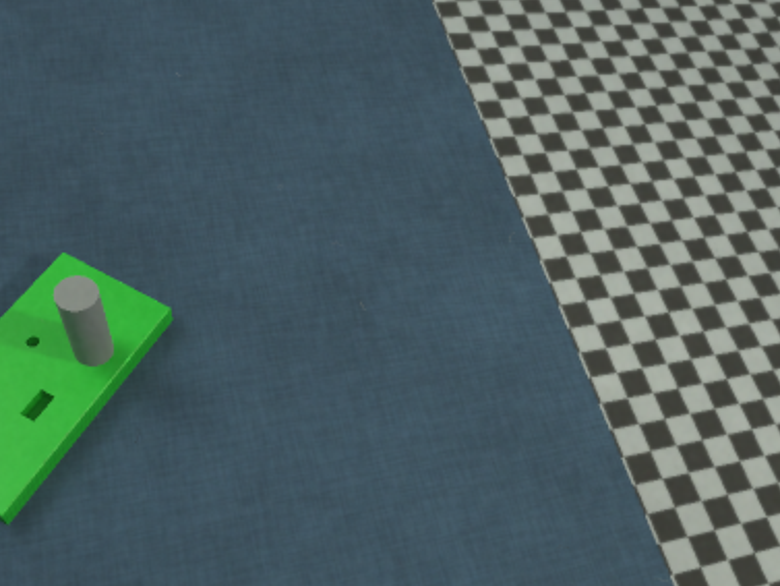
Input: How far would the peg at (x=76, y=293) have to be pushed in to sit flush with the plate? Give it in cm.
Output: 3cm.
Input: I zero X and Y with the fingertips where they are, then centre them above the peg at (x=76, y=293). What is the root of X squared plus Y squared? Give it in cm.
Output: 16cm.
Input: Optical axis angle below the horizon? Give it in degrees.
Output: 55 deg.
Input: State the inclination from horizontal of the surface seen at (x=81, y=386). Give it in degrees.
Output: 0 deg.
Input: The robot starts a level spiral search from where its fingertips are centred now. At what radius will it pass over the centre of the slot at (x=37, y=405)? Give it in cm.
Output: 15cm.
